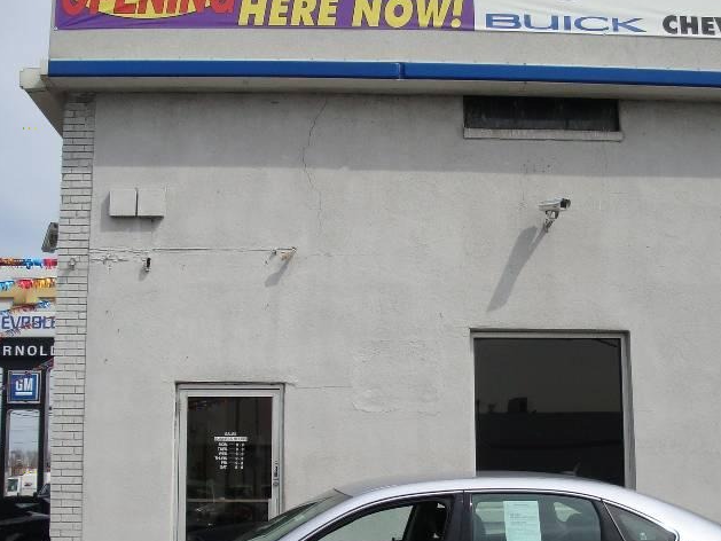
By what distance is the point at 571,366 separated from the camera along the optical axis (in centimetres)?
882

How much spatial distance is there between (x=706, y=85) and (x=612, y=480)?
3639 mm

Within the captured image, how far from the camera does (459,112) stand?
9.13m

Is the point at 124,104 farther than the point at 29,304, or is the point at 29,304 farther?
the point at 29,304

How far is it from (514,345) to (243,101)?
3289 mm

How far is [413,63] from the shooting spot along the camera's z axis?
8912mm

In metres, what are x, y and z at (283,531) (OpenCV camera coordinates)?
(-0.42, 1.42, 5.33)

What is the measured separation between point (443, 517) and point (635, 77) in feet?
17.1

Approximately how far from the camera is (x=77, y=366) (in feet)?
28.1

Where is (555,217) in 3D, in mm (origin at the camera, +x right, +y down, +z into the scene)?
(1740, -472, 8863)

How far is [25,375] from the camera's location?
77.0ft

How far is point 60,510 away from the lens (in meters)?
8.36

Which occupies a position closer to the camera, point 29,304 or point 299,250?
point 299,250

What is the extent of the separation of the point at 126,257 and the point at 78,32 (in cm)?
208

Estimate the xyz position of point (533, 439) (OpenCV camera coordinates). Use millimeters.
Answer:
(1539, 1502, 8701)

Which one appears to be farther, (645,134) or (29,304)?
(29,304)

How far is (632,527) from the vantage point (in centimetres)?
521

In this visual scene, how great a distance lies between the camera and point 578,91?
29.9ft

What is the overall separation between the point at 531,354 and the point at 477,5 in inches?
128

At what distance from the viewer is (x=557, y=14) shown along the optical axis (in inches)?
367

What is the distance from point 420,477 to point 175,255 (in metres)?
4.00
